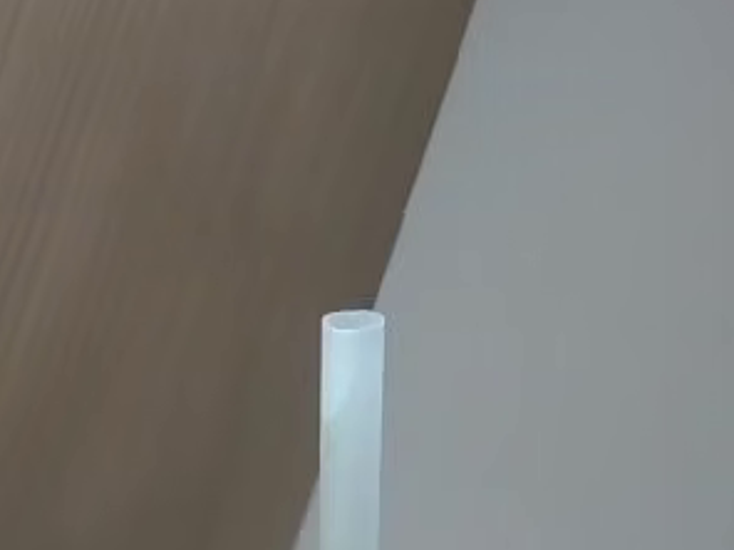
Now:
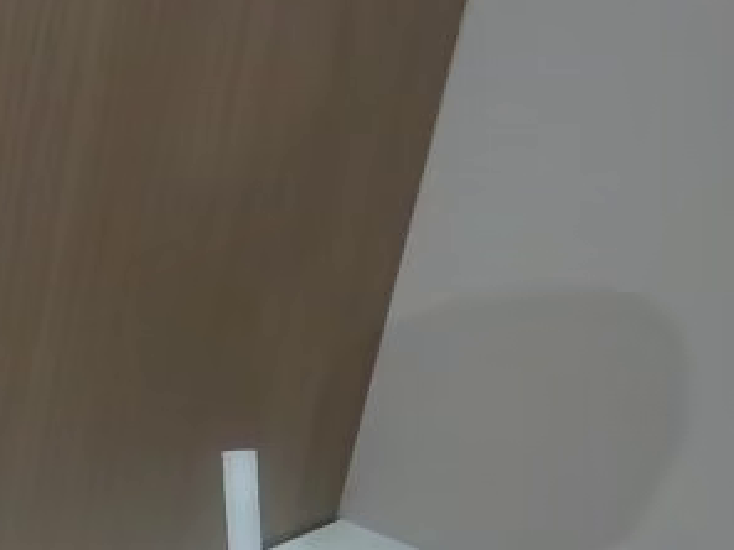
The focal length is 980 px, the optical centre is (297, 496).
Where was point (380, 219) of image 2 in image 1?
out of view
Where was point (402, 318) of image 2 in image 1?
out of view
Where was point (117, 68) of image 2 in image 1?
[13, 452]
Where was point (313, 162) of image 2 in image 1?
[202, 509]
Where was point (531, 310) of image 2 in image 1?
out of view
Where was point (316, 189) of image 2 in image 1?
[202, 533]
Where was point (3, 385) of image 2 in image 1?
out of view
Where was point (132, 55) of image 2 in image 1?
[30, 439]
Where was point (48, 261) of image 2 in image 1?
out of view
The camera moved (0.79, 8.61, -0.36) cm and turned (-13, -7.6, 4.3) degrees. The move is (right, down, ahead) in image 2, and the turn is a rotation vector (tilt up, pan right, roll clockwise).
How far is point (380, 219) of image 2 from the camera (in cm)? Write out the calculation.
Match in image 1: out of view, so can't triangulate
Estimated depth ≈ 78.4 cm
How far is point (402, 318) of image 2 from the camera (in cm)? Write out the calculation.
Match in image 1: out of view, so can't triangulate
Estimated depth ≈ 86.3 cm
